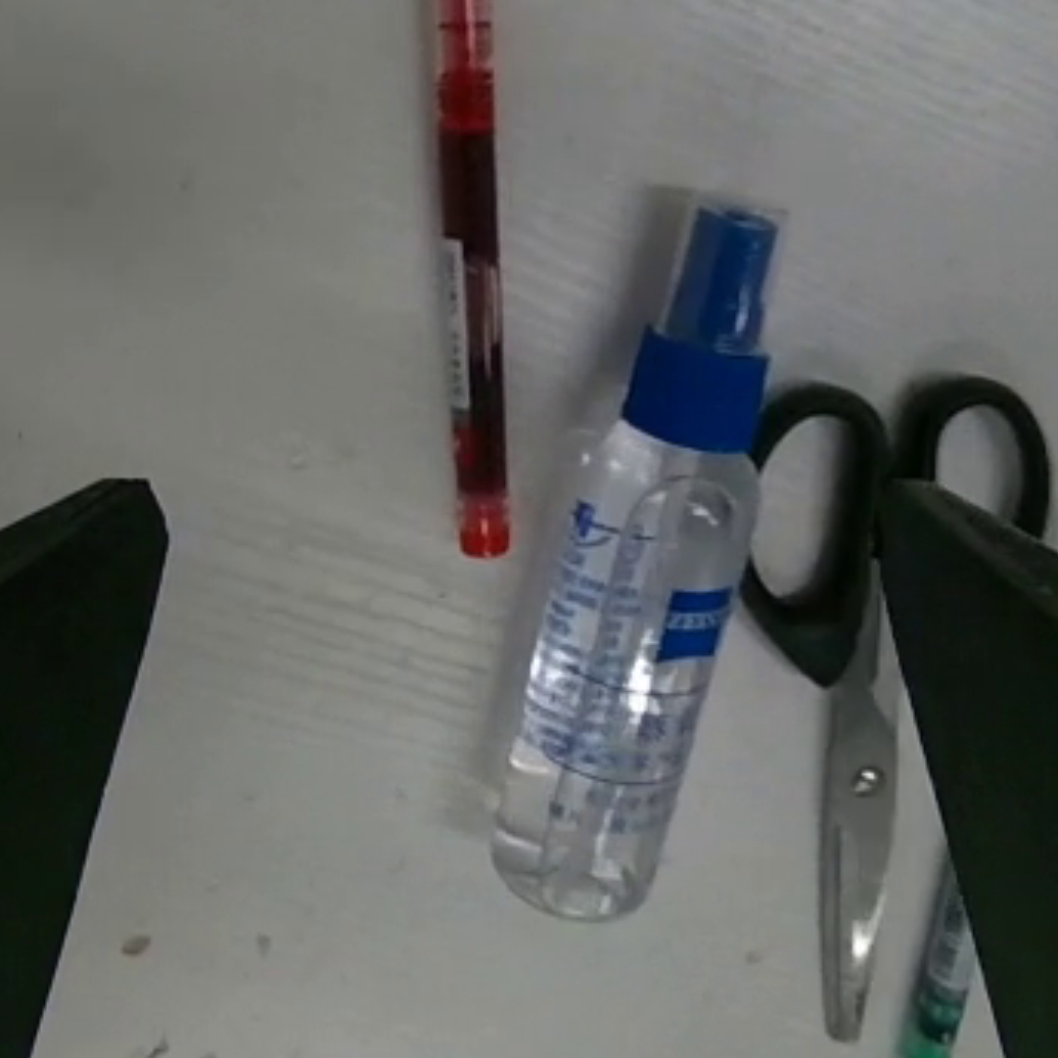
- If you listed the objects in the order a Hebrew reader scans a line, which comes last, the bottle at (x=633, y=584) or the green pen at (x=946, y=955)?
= the bottle
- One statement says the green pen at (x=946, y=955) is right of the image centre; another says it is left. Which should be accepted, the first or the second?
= the first
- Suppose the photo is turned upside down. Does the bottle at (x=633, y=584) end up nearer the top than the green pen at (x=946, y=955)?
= no
